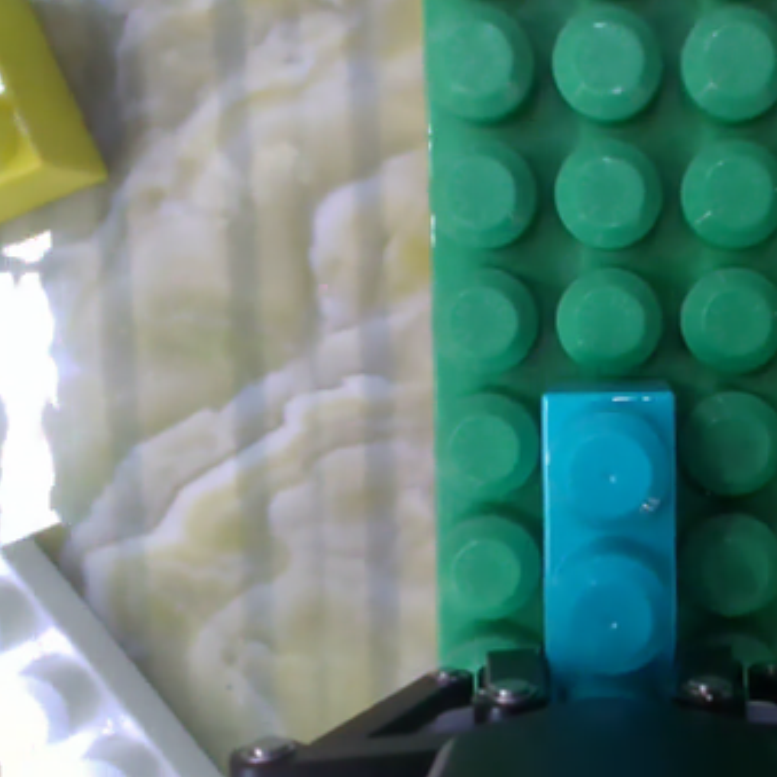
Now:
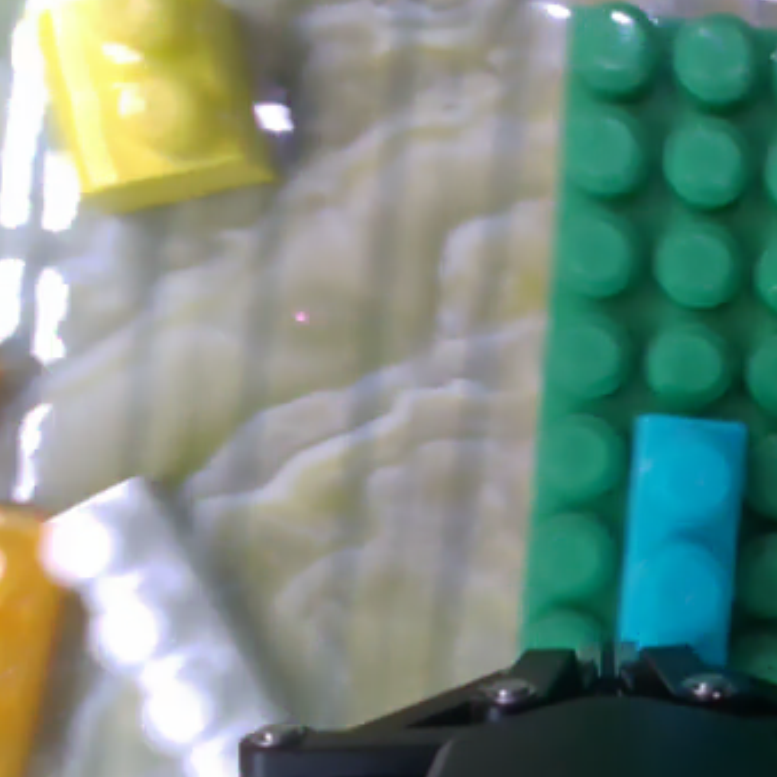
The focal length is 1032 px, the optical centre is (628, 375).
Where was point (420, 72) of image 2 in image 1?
[249, 24]
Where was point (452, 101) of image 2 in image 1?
[292, 52]
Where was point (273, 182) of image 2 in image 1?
[106, 181]
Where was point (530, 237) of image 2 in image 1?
[407, 198]
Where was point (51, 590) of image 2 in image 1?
out of view
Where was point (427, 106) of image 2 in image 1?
[264, 63]
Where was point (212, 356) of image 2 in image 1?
[70, 389]
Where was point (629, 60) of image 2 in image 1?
out of view
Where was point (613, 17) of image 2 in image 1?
out of view
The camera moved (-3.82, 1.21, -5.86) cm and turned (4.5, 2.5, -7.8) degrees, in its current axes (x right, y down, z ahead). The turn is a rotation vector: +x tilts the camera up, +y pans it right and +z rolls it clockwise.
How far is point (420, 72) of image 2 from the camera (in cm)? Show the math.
Match in image 1: (249, 24)
Lens distortion: small
With the camera's turn undone = (249, 24) rotated by (-4.5, -2.5, 7.8) degrees = (253, 57)
Shift in x = 253 - 420 = -167 px
Pixels from centre = 253 - 628 = -375 px
Depth = (focal length · move right - pixels from centre · move ahead) / shift = (1032 · (-3.82) - (-375) · (-5.86)) / (-167) = (-3942.24 - 2197.5) / (-167) = -6139.74 / (-167) = 36.8 cm
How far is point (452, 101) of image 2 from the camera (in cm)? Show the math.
Match in image 1: (292, 52)
Lens distortion: small
With the camera's turn undone = (292, 52) rotated by (-4.5, -2.5, 7.8) degrees = (291, 90)
Shift in x = 291 - 452 = -161 px
Pixels from centre = 291 - 628 = -337 px
Depth = (focal length · move right - pixels from centre · move ahead) / shift = (1032 · (-3.82) - (-337) · (-5.86)) / (-161) = (-3942.24 - 1974.82) / (-161) = -5917.06 / (-161) = 36.8 cm
